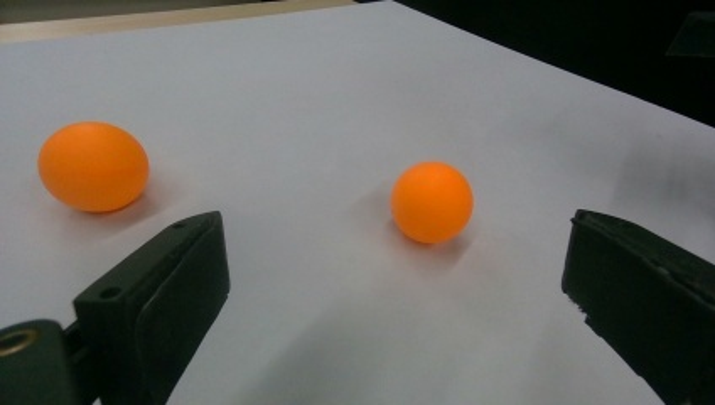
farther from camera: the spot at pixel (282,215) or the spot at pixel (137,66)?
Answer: The spot at pixel (137,66).
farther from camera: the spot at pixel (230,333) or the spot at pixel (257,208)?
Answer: The spot at pixel (257,208).
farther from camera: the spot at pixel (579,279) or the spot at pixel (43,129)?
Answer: The spot at pixel (43,129).
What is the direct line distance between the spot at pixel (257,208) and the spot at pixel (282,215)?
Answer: Around 14mm.
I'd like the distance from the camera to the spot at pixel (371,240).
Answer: Around 184mm.
